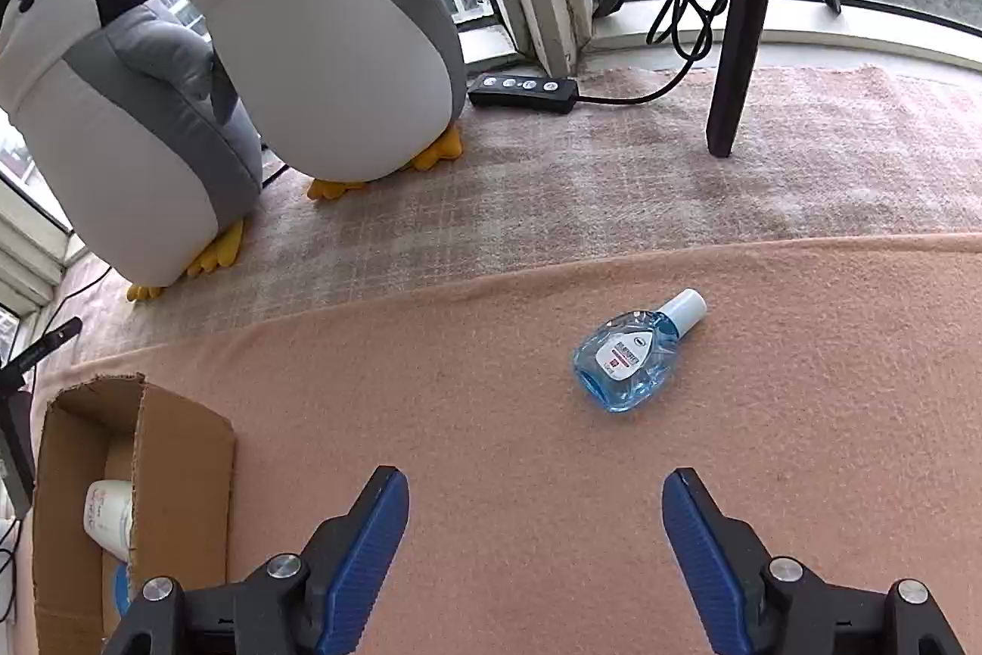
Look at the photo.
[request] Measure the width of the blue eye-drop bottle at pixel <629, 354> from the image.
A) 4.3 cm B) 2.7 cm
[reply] B
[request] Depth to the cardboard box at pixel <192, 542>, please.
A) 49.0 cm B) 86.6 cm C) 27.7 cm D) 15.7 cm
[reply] D
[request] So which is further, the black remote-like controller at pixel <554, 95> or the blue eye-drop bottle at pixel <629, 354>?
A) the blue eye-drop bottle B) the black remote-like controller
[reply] B
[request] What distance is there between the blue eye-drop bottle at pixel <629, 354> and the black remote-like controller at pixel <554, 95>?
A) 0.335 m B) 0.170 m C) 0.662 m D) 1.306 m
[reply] B
